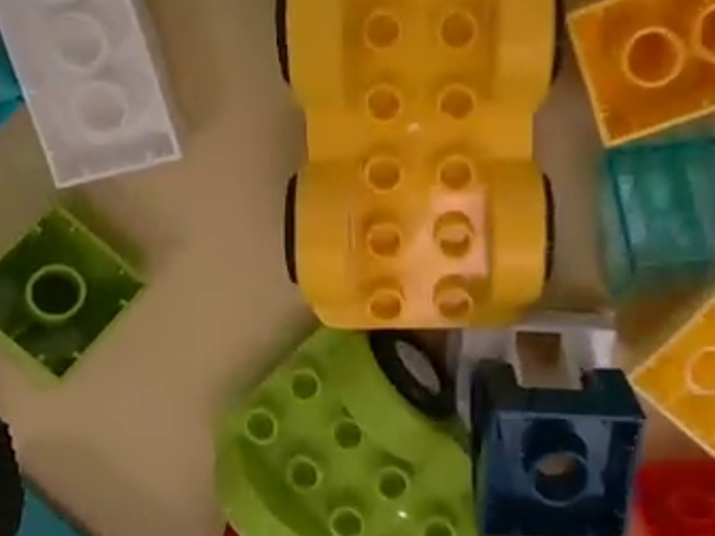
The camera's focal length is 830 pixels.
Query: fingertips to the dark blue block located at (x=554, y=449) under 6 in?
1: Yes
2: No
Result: 1
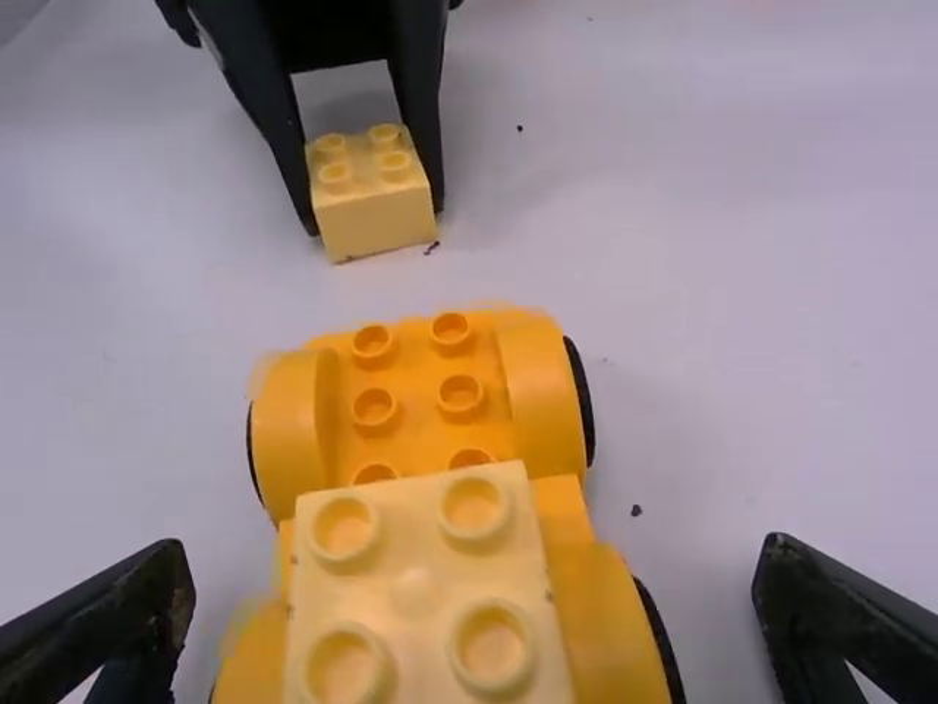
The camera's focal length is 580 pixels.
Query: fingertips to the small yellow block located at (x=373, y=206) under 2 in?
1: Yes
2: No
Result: 2
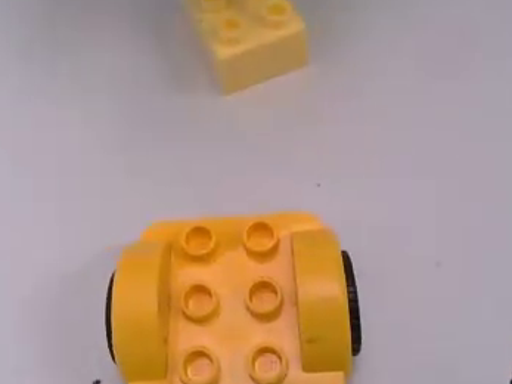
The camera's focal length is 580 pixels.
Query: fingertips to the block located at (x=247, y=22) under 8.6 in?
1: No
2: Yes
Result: 2
